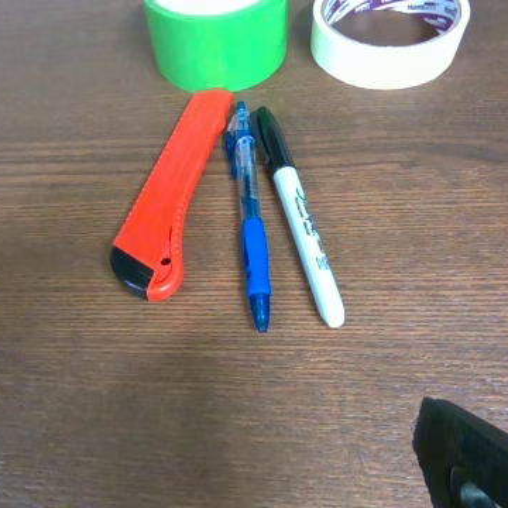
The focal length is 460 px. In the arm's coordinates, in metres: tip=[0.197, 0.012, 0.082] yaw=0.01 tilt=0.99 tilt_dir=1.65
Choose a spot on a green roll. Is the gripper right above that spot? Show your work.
Green roll: at (220, 50)
Spot straight below the gripper: (230, 475)
Offset right in the picture ≈ 0.003 m
Offset up in the picture ≈ 0.221 m
Picture right, in the arm's axes = (cos(yaw), sin(yaw)) = (cos(0.01), sin(0.01)) = (1.000, 0.010)
Picture up, in the arm's axes = (-sin(yaw), cos(yaw)) = (-0.010, 1.000)
Move = offset right × picture right + offset up × picture up = 0.003 × (1.000, 0.010) + 0.221 × (-0.010, 1.000) = (0.001, 0.221) m
New position = tip + move = (0.197, 0.012) + (0.001, 0.221) = (0.198, 0.233) m
Distance to move = √(0.001² + 0.221²) = 0.221 m
Lined up (within 0.02 m)? 0.221 ≥ 0.02, so no
